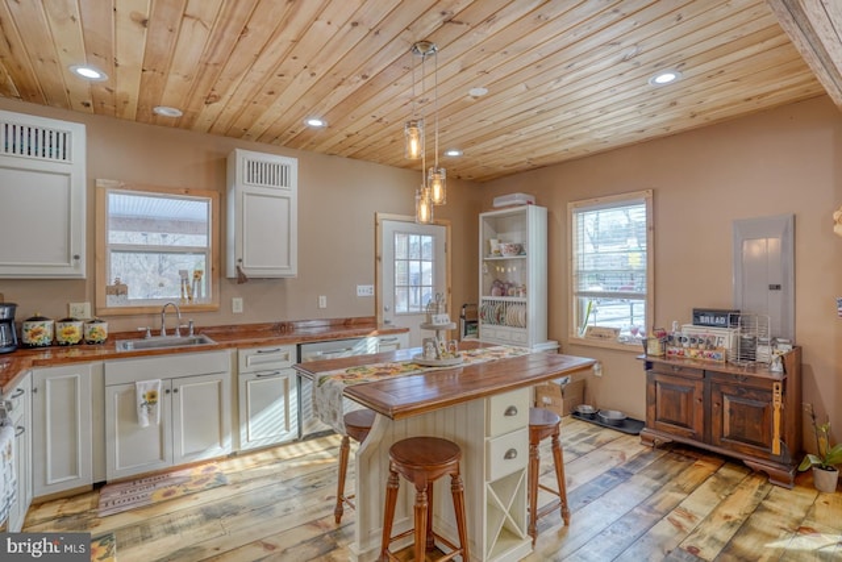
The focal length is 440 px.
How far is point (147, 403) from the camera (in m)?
2.811
